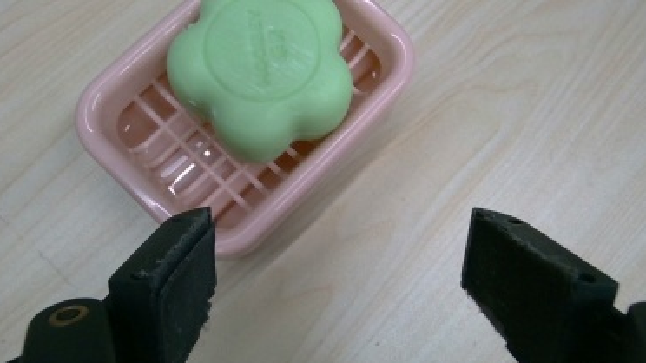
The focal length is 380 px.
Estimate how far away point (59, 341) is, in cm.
5.8
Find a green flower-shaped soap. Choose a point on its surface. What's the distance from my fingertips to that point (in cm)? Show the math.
Where the fingertips would meet: pixel (339, 233), depth ≈ 11.4 cm
Green flower-shaped soap: pixel (259, 73), depth ≈ 12.6 cm
Ahead = object depth − fingertip depth = 12.6 − 11.4 = 1.2 cm
Right of the fingertips ≈ -2.6 cm
Down from the fingertips ≈ -5.2 cm
Straight-line distance = √(ahead² + right² + down²) = √(1.2² + (-2.6)² + (-5.2)²) = 5.9 cm
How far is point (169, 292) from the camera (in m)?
0.069
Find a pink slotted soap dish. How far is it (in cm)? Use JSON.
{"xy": [155, 184], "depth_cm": 13.8}
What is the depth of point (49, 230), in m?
0.161
